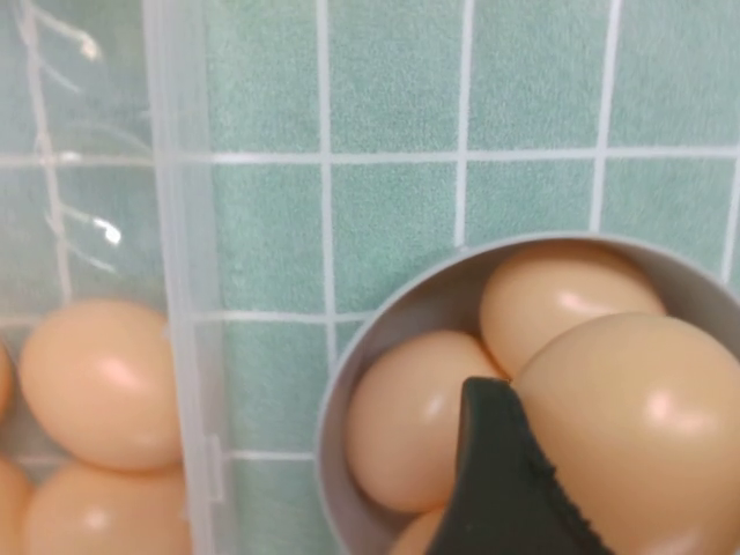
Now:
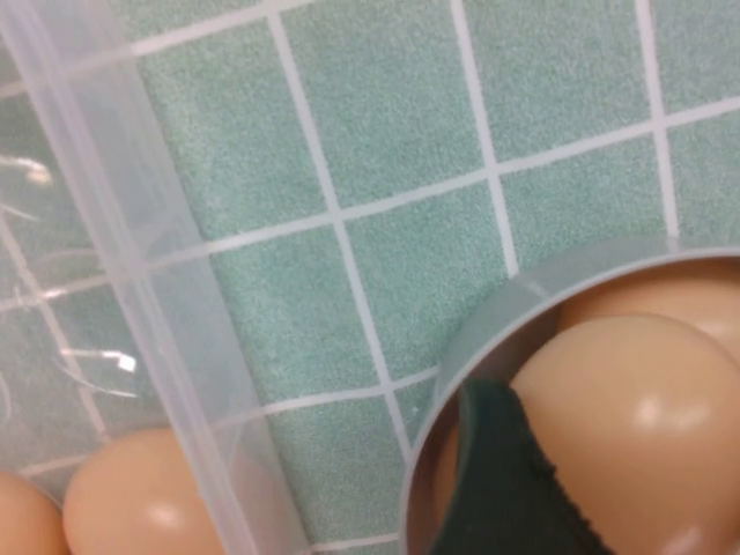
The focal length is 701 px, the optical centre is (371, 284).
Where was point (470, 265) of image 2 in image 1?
[424, 230]
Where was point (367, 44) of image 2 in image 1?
[389, 23]
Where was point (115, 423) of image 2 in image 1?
[82, 291]
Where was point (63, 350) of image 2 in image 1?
[55, 209]
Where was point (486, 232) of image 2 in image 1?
[444, 206]
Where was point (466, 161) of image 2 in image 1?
[443, 141]
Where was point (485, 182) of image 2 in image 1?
[454, 163]
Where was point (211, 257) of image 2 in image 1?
[211, 166]
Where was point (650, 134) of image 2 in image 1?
[592, 159]
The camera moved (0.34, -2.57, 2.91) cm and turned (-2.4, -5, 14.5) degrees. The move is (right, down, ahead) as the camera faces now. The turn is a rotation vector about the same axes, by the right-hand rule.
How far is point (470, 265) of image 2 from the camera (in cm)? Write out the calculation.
Match in image 1: (424, 230)
Lens distortion: small
With the camera's turn undone = (424, 230) rotated by (2.4, 5, -14.5) degrees = (467, 180)
Shift in y = 180 − 265 = -85 px
Pixels from centre = 180 − 284 = -104 px
Depth = (focal length × move down − pixels from centre × move ahead) / shift = (701 × (-2.57) − (-104) × 2.91) / (-85) = (-1801.57 − (-302.64)) / (-85) = -1498.93 / (-85) = 17.6 cm
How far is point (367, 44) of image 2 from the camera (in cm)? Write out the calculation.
Match in image 1: (389, 23)
Lens distortion: small
With the camera's turn undone = (389, 23) rotated by (2.4, 5, -14.5) degrees = (380, -15)
Shift in y = -15 − 44 = -59 px
Pixels from centre = -15 − 284 = -299 px
Depth = (focal length × move down − pixels from centre × move ahead) / shift = (701 × (-2.57) − (-299) × 2.91) / (-59) = (-1801.57 − (-870.09)) / (-59) = -931.48 / (-59) = 15.8 cm
